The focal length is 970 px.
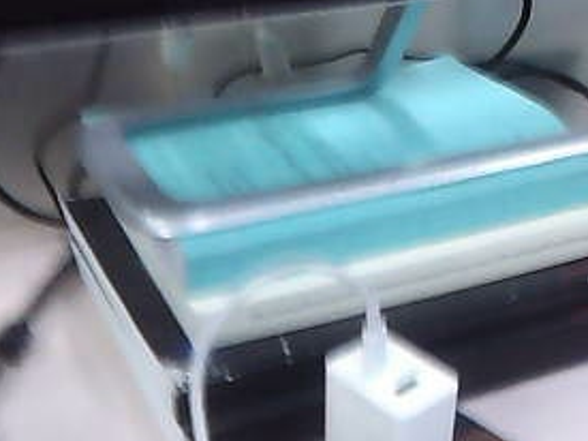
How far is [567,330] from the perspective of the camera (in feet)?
1.658

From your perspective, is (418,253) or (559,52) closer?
(418,253)

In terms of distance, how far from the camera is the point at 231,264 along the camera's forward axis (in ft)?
1.492

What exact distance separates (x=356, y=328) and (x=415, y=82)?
0.217 m

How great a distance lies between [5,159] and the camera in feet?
2.109

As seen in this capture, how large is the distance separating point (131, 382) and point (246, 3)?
7.92 inches

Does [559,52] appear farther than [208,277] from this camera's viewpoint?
Yes

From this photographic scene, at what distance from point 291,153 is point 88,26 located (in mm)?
134

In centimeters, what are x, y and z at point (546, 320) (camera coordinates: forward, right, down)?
(50.8, 13.5, 5.3)

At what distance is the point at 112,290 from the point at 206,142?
100mm

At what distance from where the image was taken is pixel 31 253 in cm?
63.9

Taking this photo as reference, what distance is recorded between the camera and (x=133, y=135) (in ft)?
1.831

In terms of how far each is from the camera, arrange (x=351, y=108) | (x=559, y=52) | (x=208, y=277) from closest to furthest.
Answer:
(x=208, y=277)
(x=351, y=108)
(x=559, y=52)

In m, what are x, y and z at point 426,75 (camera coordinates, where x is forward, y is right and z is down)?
(0.640, 0.087, -0.094)

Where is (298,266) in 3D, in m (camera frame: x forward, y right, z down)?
(0.470, 0.002, 0.022)

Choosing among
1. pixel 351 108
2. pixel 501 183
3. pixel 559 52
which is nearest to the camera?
pixel 501 183

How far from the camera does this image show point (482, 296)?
1.629 feet

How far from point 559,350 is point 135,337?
0.221 meters

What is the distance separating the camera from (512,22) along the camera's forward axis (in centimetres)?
72.6

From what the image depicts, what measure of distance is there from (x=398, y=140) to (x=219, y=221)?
0.139 meters

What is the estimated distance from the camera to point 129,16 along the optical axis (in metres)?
0.452

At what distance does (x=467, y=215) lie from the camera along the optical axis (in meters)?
0.503

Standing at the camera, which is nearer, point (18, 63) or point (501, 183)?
point (501, 183)
